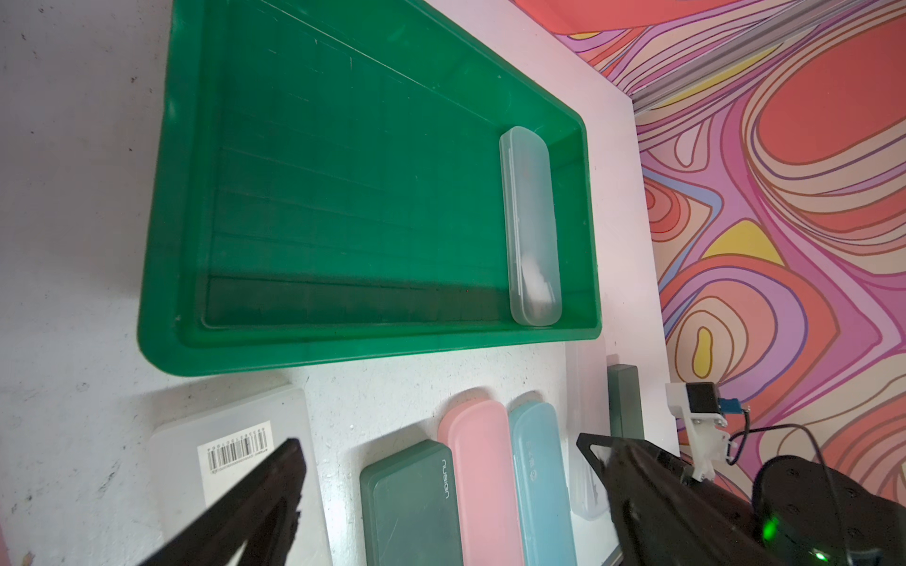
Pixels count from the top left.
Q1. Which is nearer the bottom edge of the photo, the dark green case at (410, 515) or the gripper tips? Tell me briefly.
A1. The dark green case at (410, 515) is nearer the bottom of the photo than the gripper tips.

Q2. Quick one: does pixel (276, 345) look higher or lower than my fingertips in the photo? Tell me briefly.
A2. In the photo, pixel (276, 345) appears higher than the fingertips.

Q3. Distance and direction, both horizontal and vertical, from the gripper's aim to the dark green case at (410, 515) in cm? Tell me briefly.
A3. Correction is 3.1 cm left and 15.7 cm down.

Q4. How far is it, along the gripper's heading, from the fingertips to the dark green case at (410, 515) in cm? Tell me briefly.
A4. Around 6.8 cm to go.

